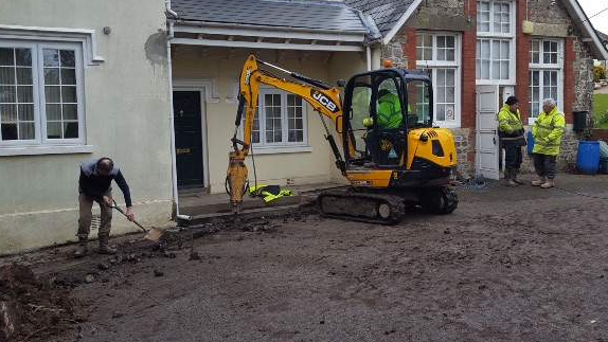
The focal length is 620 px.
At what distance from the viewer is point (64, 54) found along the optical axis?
9.19 meters

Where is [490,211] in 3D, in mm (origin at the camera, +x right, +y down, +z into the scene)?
(3278, 702, 10926)

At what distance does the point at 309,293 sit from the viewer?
6.49m

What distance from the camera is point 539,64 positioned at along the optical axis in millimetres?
15771

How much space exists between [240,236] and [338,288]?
299 centimetres

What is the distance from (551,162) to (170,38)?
8.44m

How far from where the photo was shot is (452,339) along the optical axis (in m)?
5.16

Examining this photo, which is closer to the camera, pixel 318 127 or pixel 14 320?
pixel 14 320

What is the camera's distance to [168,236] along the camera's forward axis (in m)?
9.33

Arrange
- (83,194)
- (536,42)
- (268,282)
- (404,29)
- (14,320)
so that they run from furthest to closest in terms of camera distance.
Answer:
1. (536,42)
2. (404,29)
3. (83,194)
4. (268,282)
5. (14,320)

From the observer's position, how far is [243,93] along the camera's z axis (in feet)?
33.0

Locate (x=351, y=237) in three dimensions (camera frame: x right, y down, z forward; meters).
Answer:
(0.69, 0.97, 9.11)

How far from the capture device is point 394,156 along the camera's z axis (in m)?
10.0

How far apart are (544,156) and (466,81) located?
8.14ft

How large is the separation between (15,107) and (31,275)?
11.2 feet

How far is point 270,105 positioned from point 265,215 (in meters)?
3.39

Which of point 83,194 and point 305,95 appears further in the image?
point 305,95

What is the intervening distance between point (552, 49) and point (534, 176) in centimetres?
347

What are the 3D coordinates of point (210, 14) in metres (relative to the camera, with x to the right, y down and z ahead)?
(-1.73, -2.89, 11.23)

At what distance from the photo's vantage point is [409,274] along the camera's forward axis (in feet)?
23.2

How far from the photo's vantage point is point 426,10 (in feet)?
44.9

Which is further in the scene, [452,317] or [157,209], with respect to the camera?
[157,209]

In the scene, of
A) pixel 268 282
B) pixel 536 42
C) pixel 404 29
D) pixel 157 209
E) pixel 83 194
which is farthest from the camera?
pixel 536 42
